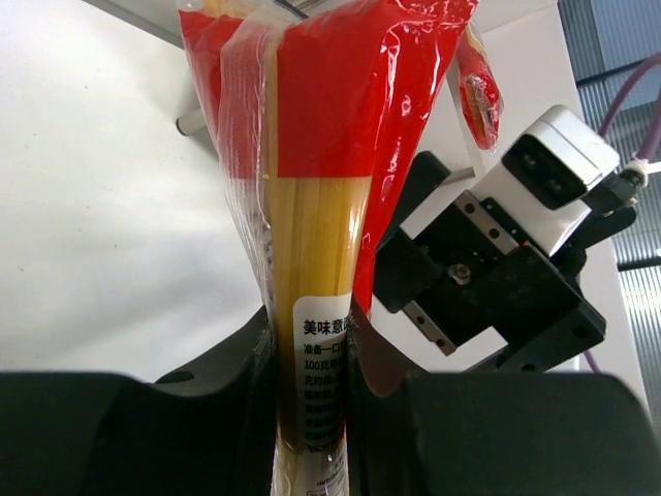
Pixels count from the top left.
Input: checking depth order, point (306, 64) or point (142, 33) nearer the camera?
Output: Looks like point (306, 64).
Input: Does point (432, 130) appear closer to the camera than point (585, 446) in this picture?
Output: No
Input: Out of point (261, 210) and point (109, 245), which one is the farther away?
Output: It's point (109, 245).
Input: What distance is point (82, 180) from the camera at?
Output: About 0.39 m.
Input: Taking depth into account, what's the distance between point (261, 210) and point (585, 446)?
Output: Around 0.08 m, point to point.
